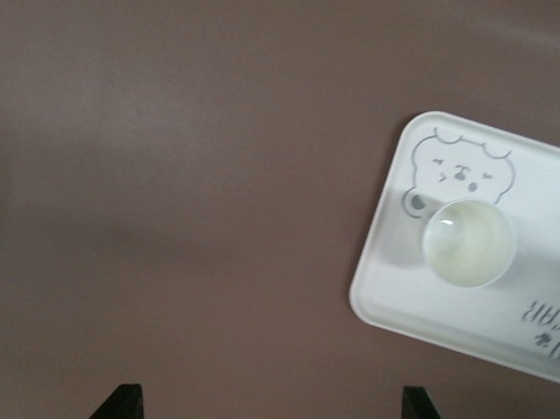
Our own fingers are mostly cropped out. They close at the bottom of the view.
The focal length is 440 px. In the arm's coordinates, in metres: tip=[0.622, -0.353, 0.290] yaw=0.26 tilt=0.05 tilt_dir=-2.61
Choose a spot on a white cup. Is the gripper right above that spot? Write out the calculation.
White cup: pixel (469, 239)
Spot straight below the gripper: (305, 273)
Error right in the image ~ 0.167 m
Error up in the image ~ 0.034 m
Image right, in the arm's axes = (cos(yaw), sin(yaw)) = (cos(0.26), sin(0.26)) = (0.966, 0.257)
Image up, in the arm's axes = (-sin(yaw), cos(yaw)) = (-0.257, 0.966)
Move = error right * image right + error up * image up = 0.167 * (0.966, 0.257) + 0.034 * (-0.257, 0.966) = (0.153, 0.076) m
Goal = tip + move = (0.622, -0.353) + (0.153, 0.076) = (0.775, -0.277) m
Length of the move = sqrt(0.153**2 + 0.076**2) = 0.171 m
Lined up (within 0.02 m)? 0.171 >= 0.02, so no
